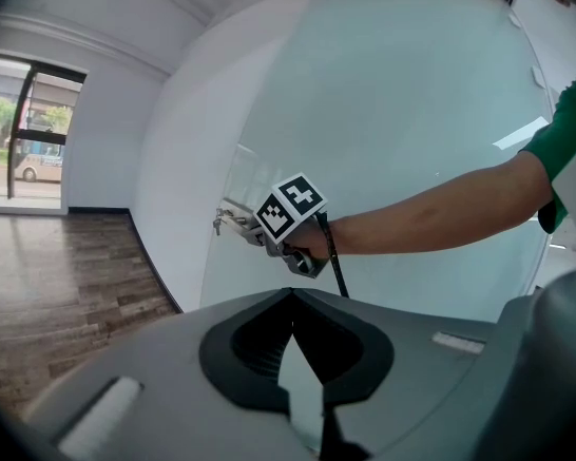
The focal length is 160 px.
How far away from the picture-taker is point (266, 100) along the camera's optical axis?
0.436 meters

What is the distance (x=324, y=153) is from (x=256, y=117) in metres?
0.292

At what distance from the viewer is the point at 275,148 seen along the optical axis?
426 mm

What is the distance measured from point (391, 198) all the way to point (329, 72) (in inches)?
16.14

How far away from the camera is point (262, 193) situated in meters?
0.457

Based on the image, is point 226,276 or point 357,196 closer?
point 357,196

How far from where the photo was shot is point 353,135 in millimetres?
324

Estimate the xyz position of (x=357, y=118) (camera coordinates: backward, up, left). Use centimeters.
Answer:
(-31.4, 27.2, -17.0)

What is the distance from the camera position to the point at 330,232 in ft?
0.767

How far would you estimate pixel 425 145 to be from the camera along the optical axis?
0.825 ft

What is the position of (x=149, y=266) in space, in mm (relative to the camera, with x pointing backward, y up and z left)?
(-1319, -395, 1387)

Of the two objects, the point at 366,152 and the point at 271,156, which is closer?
the point at 366,152

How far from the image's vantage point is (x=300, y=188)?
237 mm

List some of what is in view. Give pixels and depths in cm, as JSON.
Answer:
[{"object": "door", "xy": [409, 103], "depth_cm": 24.9}]

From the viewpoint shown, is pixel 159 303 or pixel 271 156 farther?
pixel 159 303

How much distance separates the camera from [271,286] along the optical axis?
0.464 meters

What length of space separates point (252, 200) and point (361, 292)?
398 mm

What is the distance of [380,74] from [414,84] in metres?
0.094
